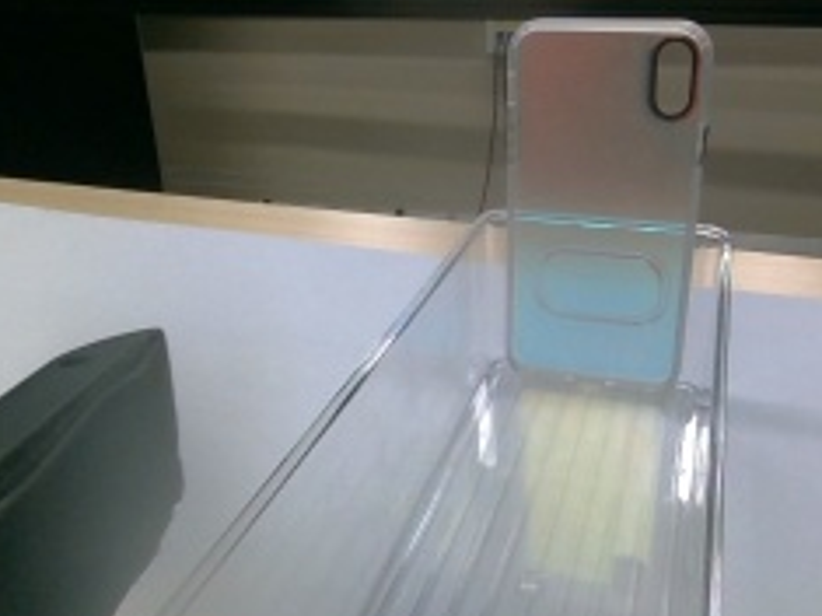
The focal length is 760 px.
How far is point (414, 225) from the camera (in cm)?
54.7
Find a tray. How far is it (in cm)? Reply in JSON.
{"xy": [459, 575], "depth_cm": 23.9}
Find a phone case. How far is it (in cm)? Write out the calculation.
Pixel: (606, 110)
Endpoints: (596, 377), (611, 24)
Apparent span = √((611 − 596)² + (377 − 24)²) = 353 px
Actual span ≈ 14.3 cm
Distance = focal length × actual span ÷ apparent span = 760 × 14.3 ÷ 353 = 30.8 cm
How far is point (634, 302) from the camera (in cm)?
31.2
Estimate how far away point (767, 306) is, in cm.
38.7
